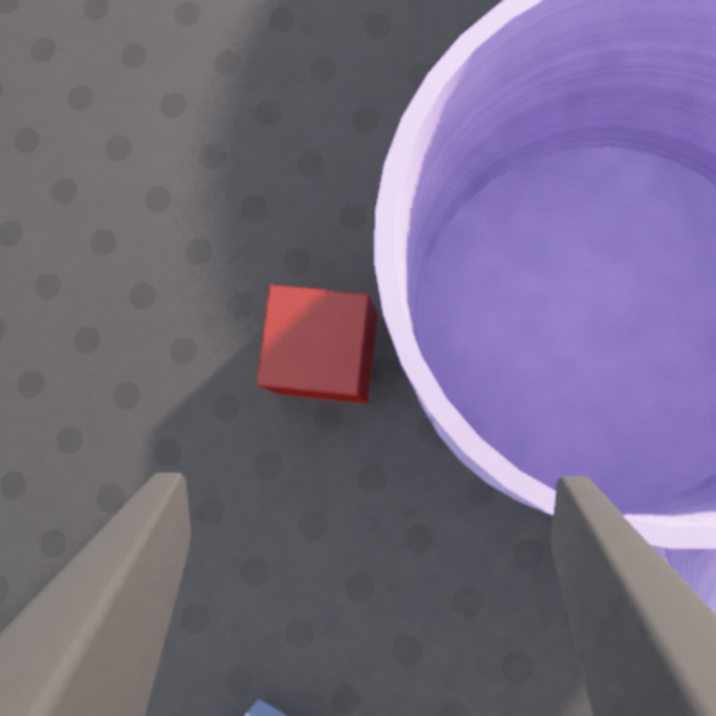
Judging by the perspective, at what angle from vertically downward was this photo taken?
10 deg
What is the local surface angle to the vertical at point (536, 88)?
0 deg
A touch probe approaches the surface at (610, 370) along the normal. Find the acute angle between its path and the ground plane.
90 deg
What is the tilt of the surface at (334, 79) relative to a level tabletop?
0 deg
